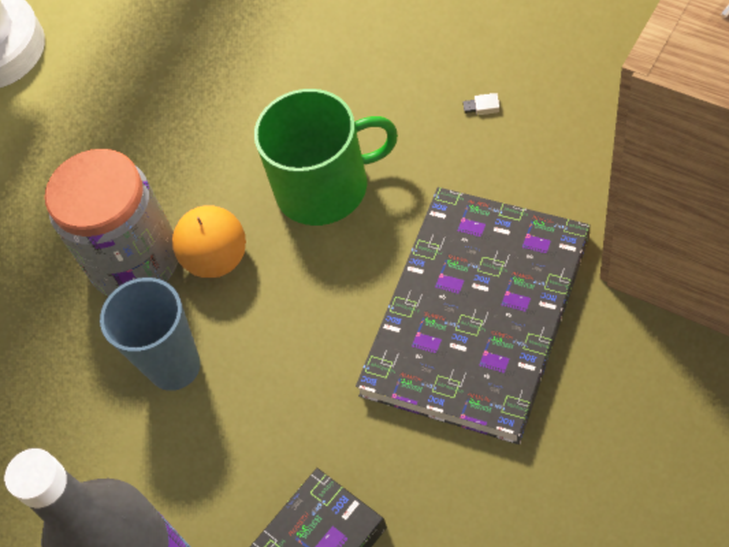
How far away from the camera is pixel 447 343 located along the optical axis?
38.30 inches

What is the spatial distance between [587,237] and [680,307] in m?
0.105

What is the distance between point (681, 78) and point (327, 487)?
418mm

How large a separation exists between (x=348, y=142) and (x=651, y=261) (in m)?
0.281

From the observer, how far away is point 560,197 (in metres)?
1.056

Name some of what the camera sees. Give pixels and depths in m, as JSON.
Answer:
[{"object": "plug", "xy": [482, 104], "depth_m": 1.110}, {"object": "book", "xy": [475, 315], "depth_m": 0.983}]

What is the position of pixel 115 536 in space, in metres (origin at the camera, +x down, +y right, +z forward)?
(0.166, -0.157, 0.721)

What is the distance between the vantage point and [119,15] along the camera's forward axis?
1.242m

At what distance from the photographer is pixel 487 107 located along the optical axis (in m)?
1.108

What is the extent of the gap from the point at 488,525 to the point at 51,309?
0.453 metres

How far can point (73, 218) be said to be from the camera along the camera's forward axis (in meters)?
0.962

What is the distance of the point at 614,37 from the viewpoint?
1141 mm

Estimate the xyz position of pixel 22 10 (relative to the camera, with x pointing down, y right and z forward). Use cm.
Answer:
(-27.6, -35.9, 121.5)

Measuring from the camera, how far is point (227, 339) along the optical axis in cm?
102.6

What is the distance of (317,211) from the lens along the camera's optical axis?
1.054 m
